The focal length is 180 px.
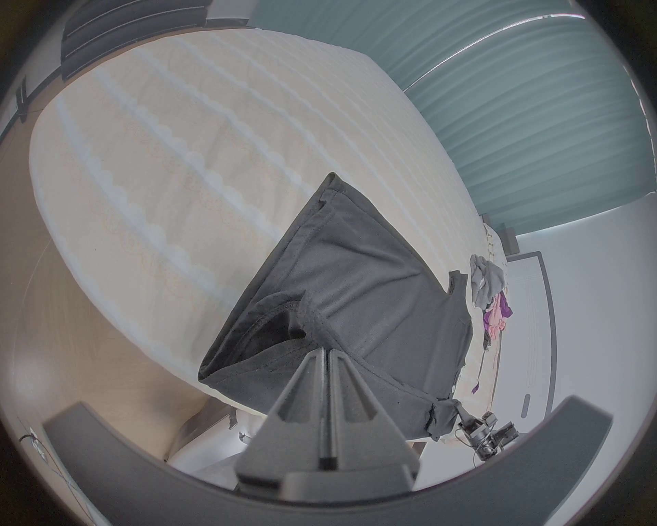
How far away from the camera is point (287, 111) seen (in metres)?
0.218

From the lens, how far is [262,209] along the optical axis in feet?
0.579

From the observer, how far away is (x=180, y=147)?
12.8cm

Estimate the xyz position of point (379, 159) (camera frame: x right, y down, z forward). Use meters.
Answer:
(0.107, -0.217, 0.331)

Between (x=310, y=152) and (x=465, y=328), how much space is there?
2.006 feet

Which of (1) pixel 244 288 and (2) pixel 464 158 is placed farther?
(2) pixel 464 158

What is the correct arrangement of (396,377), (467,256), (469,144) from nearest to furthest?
(396,377), (467,256), (469,144)

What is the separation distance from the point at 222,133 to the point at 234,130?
0.052 feet

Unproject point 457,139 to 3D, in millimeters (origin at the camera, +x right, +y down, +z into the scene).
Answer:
(1048, -1002, 1046)

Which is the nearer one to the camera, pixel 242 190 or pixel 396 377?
pixel 242 190

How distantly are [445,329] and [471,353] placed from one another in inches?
13.08

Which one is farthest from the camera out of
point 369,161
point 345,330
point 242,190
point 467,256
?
point 467,256

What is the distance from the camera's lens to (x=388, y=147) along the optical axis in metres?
0.371

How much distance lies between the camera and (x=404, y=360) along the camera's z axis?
0.853 ft

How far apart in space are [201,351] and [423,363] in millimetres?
359

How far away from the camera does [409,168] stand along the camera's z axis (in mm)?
415

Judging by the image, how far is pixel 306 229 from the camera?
192 millimetres

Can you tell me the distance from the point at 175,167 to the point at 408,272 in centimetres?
34.7

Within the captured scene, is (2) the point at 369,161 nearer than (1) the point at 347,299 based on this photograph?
No

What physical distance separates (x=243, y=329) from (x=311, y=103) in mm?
367

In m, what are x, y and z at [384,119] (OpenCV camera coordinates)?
(0.165, -0.420, 0.415)

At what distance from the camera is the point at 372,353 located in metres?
0.224

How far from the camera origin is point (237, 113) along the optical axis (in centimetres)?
16.9
